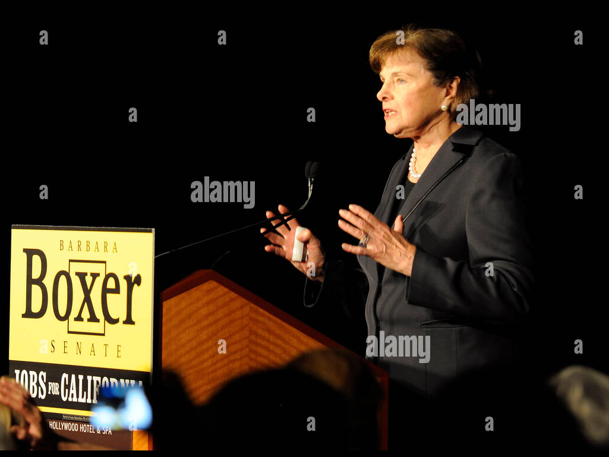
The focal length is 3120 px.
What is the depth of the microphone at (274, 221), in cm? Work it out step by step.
Edges: (158, 258), (317, 161)
True size across the view ≈ 33.5 cm
Size in pixels = √((317 − 158)² + (258 − 161)²) = 186 px
Depth = focal length × true size / size in pixels = 3120 × 33.5 / 186 = 561.9 cm
